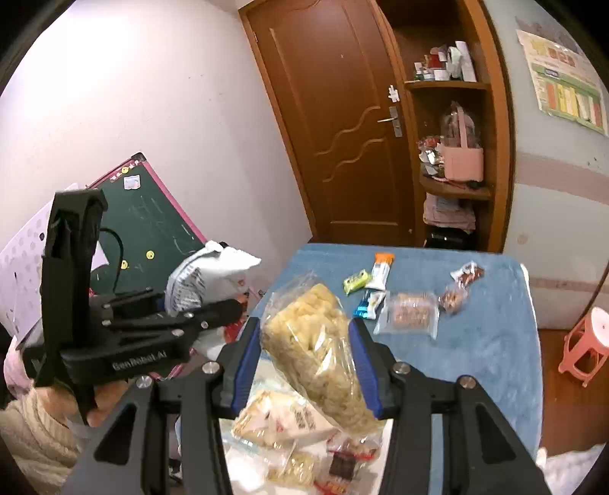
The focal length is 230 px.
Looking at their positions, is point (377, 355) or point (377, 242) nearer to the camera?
point (377, 355)

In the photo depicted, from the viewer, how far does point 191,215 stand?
40.27 inches

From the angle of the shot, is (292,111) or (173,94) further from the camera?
(292,111)

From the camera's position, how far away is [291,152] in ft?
5.186

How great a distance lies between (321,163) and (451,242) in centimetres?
102.7

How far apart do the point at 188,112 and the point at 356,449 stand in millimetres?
1354

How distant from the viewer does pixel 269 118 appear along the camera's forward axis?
4.484 ft

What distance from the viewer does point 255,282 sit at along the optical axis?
146.9 centimetres

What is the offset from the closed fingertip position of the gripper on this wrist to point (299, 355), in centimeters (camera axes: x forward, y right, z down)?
(-1.4, -0.4, 1.2)

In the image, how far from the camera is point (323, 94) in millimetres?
1198

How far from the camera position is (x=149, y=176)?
69.0 centimetres

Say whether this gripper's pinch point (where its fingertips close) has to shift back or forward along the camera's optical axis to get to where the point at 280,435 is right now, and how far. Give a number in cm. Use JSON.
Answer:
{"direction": "forward", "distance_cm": 14.2}

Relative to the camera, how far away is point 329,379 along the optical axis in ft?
0.355

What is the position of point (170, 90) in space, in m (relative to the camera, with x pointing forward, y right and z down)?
(0.747, -0.647, -0.821)

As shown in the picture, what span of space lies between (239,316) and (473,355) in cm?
40.4

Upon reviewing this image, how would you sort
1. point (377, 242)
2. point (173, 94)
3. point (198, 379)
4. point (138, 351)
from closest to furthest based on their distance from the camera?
point (198, 379) < point (138, 351) < point (173, 94) < point (377, 242)

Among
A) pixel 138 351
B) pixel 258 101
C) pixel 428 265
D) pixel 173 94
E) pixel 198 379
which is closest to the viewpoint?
pixel 198 379

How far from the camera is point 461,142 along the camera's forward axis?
66.3cm

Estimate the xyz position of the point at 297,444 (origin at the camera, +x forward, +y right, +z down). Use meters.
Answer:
(0.274, -0.011, 0.277)

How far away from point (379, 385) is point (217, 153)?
1.290 m

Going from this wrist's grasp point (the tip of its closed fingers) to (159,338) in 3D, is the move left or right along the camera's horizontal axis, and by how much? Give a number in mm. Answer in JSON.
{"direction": "left", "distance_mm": 82}

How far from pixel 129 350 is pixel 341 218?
70.16 inches

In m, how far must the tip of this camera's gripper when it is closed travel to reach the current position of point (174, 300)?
0.114

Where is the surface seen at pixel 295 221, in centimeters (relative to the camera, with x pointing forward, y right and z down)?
(178.2, -7.1, -31.6)

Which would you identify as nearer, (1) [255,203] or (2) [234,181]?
(2) [234,181]

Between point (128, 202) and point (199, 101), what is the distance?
2.236ft

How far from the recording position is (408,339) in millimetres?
397
